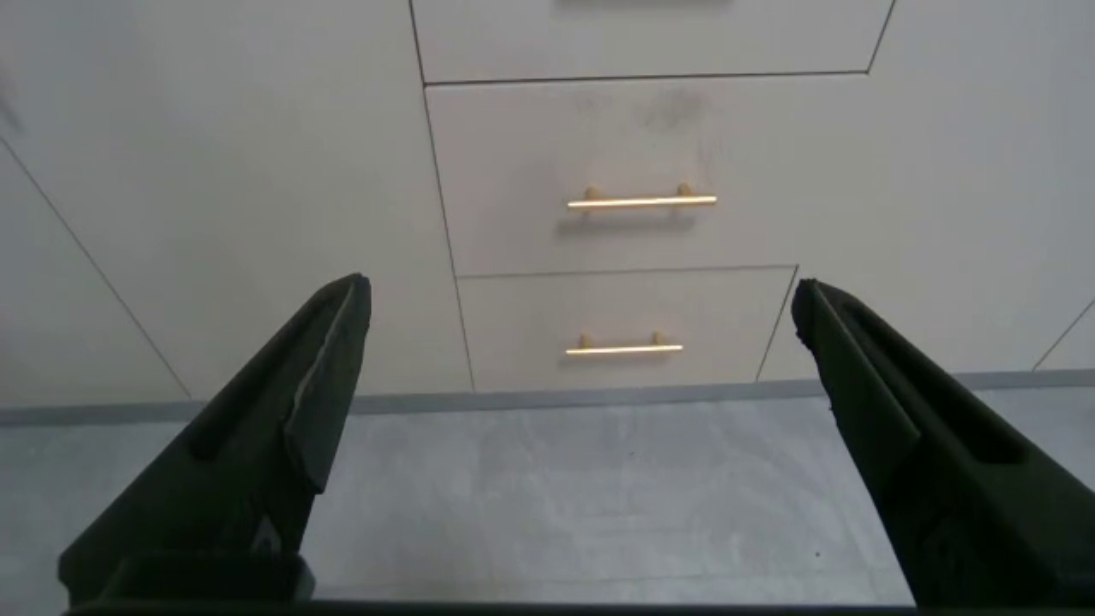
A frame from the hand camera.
What is the length of the white drawer located at (534, 139) at its widest or tallest, whichever is longer?
0.450 metres.
Q: distance between the white drawer located at (534, 139) and the handle located at (686, 199)?
0.179 metres.
